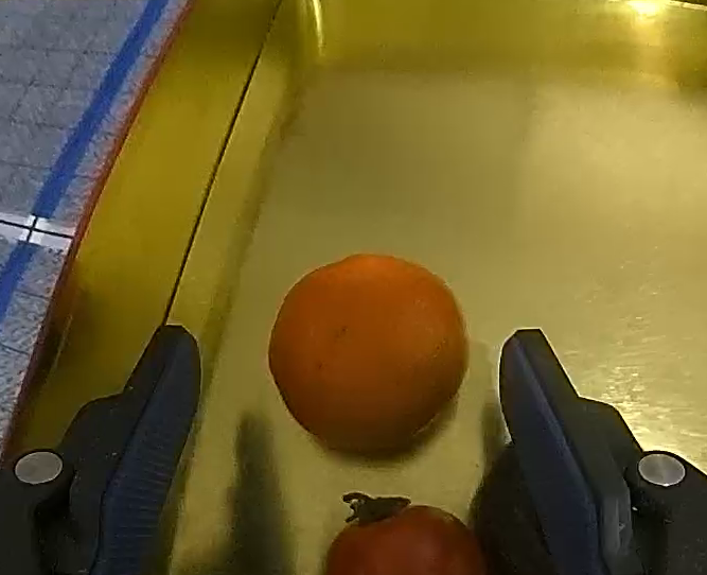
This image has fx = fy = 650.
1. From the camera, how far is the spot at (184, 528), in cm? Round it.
Around 14 cm.
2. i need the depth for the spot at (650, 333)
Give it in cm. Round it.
Around 15 cm.
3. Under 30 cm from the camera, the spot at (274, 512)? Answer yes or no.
Yes.
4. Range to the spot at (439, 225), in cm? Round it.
Around 17 cm.
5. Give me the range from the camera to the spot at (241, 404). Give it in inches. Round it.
Around 6 in.
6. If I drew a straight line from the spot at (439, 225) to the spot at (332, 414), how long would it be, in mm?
Around 65 mm.
